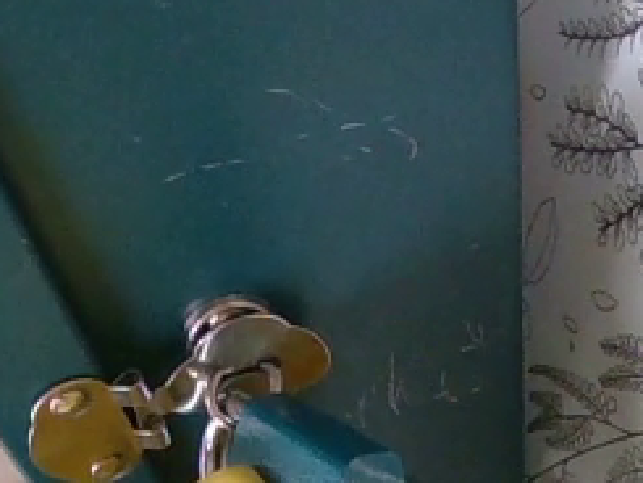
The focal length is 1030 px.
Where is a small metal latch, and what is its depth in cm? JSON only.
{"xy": [90, 426], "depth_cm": 12.6}
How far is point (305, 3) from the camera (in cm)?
10.8
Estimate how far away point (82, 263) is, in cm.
11.5
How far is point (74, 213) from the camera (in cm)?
11.1
